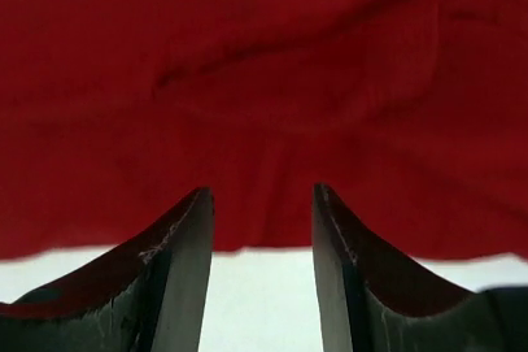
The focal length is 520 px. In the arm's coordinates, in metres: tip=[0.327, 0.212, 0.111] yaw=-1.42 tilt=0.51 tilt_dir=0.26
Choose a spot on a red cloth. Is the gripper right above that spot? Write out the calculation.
Red cloth: pixel (428, 16)
Where the gripper would land: (279, 111)
Error right in the picture ≈ 0.061 m
Error up in the picture ≈ 0.040 m
Picture right, in the arm's axes = (cos(yaw), sin(yaw)) = (cos(-1.42), sin(-1.42)) = (0.150, -0.989)
Picture up, in the arm's axes = (-sin(yaw), cos(yaw)) = (0.989, 0.150)
Move = error right × picture right + error up × picture up = 0.061 × (0.150, -0.989) + 0.040 × (0.989, 0.150) = (0.049, -0.054) m
Goal = tip + move = (0.327, 0.212) + (0.049, -0.054) = (0.376, 0.158) m
Distance to move = √(0.049² + (-0.054)²) = 0.073 m
Lined up (within 0.02 m)? 0.073 ≥ 0.02, so no
